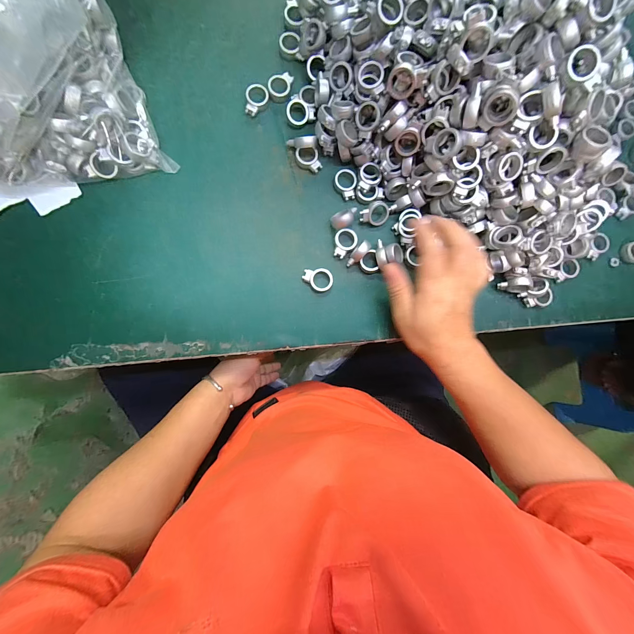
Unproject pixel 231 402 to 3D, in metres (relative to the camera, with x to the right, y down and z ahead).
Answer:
(-0.110, 0.110, 0.362)

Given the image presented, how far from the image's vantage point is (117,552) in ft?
0.811

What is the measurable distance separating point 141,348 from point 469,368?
339mm

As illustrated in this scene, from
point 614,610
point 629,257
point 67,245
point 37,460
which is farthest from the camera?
point 37,460

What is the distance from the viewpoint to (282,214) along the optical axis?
0.325m

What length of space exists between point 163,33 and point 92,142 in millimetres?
166

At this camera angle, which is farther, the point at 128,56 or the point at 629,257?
the point at 629,257

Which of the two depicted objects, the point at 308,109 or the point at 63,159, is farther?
the point at 308,109

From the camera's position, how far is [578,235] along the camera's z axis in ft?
1.049

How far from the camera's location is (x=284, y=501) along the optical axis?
18.9 cm

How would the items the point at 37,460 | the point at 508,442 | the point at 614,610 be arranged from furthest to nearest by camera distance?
the point at 37,460, the point at 508,442, the point at 614,610

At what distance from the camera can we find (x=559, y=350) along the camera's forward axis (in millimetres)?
1006

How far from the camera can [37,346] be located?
0.291 meters

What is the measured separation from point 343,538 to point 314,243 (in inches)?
10.65

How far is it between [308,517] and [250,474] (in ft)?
0.180

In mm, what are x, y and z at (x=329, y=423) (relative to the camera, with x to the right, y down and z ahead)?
(13, 109, 287)

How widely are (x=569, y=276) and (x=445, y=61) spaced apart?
284mm

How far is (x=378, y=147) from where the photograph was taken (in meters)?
0.309

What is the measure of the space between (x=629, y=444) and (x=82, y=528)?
1.611 m

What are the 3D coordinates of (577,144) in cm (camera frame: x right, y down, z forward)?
(24.2, -16.1, 26.2)

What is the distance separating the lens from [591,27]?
0.231 m

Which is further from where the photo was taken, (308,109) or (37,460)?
(37,460)

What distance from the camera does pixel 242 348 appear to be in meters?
0.314
